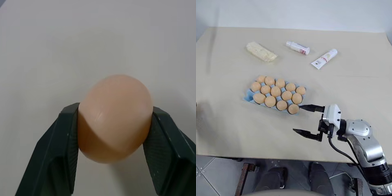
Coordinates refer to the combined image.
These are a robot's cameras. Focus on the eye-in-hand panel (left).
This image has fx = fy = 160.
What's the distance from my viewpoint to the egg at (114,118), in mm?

Approx. 73 millimetres

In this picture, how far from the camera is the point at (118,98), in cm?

Approx. 7.7 centimetres

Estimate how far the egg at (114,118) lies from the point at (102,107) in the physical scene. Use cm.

Approx. 0.8 centimetres

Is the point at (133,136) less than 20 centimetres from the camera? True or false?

True

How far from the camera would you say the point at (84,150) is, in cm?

Approx. 8.1 centimetres

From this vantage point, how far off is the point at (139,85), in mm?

Approx. 85 millimetres

